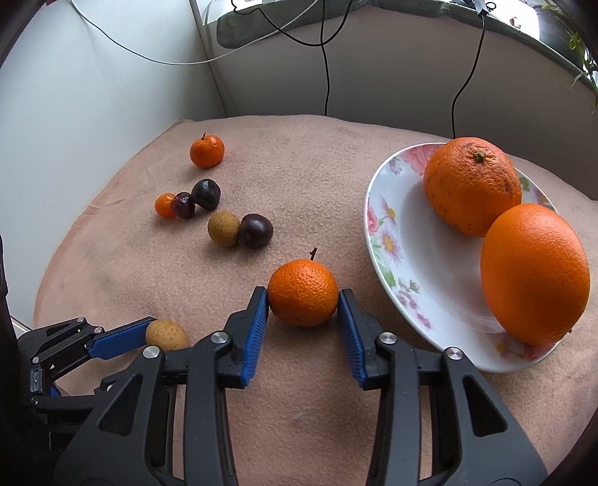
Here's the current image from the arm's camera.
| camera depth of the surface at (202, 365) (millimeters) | 61 |
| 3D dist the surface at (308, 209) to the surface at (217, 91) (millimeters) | 461 |
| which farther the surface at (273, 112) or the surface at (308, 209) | surface at (273, 112) |
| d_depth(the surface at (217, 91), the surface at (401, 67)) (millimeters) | 168 |
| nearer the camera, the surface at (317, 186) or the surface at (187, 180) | surface at (317, 186) |
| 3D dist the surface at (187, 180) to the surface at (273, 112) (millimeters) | 295 |
